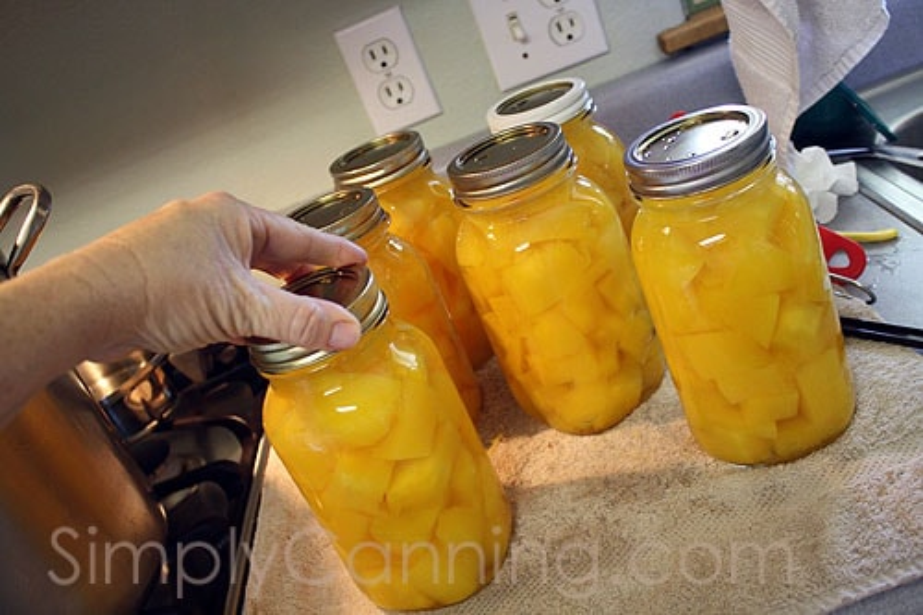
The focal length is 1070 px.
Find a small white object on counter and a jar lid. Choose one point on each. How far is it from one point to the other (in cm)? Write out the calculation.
Small white object on counter: pixel (822, 180), depth ≈ 75.7 cm
Jar lid: pixel (698, 150), depth ≈ 54.6 cm
Offset across the image ≈ 13.4 cm
Depth offset = 75.7 − 54.6 = 21.1 cm
Total distance = √(offset across the image² + depth offset²) = √(13.4² + 21.1²) = 25.0 cm
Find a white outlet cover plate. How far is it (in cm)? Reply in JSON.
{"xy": [390, 82], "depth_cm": 93.5}
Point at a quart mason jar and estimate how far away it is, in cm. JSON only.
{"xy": [737, 287], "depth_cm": 54.0}
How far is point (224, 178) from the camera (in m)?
0.975
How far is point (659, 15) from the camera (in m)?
0.918
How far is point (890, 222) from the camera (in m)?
0.727
